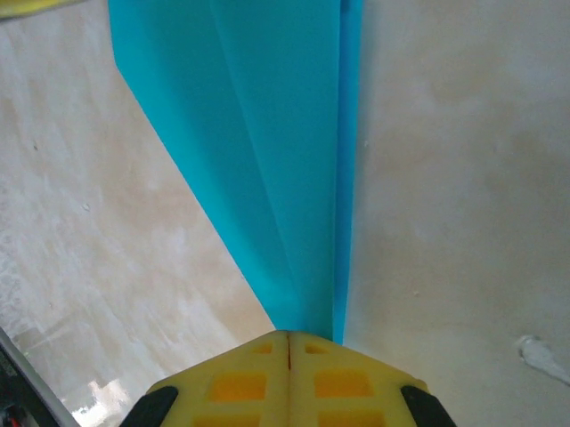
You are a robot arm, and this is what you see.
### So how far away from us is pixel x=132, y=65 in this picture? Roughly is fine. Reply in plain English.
Pixel x=132, y=65 is at a depth of 120 mm.

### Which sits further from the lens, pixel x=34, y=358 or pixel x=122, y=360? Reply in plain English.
Measured from the camera, the farther of pixel x=122, y=360 and pixel x=34, y=358 is pixel x=34, y=358.

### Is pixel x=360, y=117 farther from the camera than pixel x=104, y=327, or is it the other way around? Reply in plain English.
As for pixel x=360, y=117 and pixel x=104, y=327, the farther away is pixel x=104, y=327.

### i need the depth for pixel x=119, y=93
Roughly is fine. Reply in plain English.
The estimated depth of pixel x=119, y=93 from the camera is 131 mm.

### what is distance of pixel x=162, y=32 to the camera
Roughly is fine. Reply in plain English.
From the lens, pixel x=162, y=32 is about 105 mm away.

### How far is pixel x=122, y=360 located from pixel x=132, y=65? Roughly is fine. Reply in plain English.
Measured in 3D, the distance from pixel x=122, y=360 to pixel x=132, y=65 is 144 mm.

